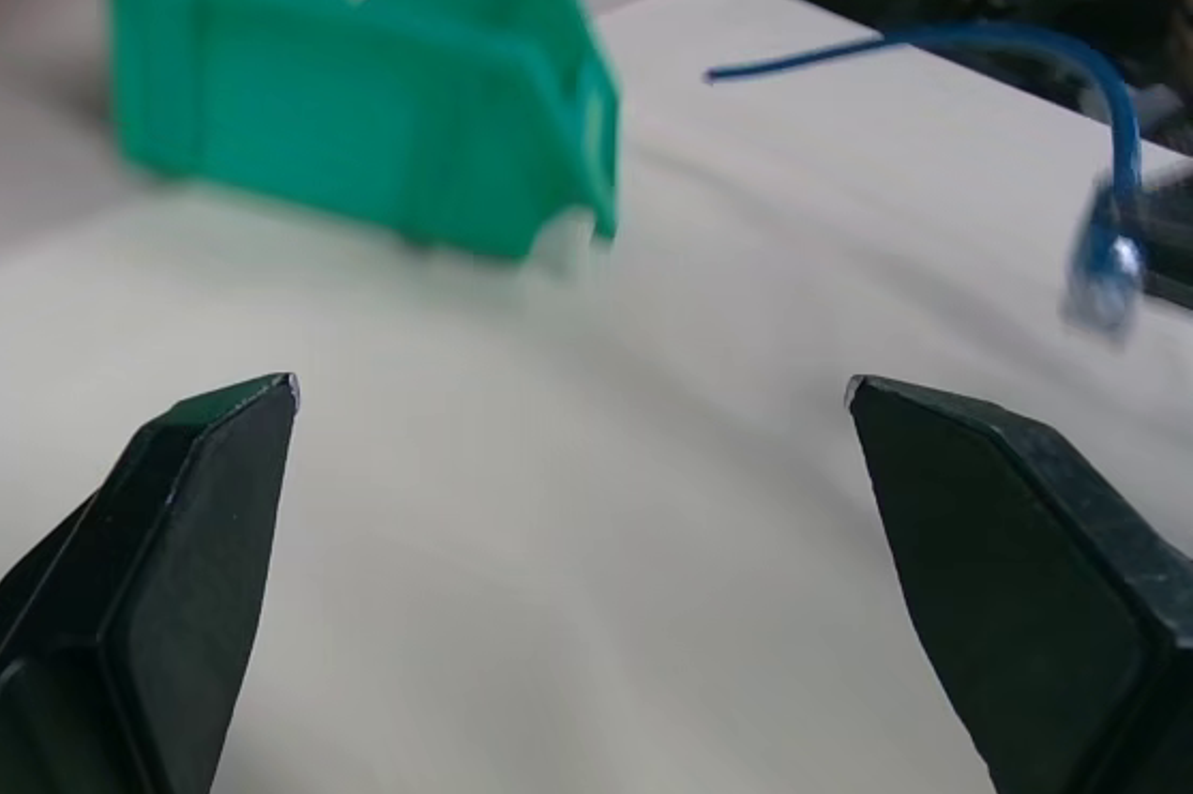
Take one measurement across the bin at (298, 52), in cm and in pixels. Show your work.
True span ≈ 17.1 cm
Edge pixels: (113, 7), (616, 130)
Span in pixels = √((616 - 113)² + (130 - 7)²) = 518 px
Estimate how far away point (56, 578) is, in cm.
6.2
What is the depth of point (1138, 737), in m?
0.061
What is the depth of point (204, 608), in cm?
7.2
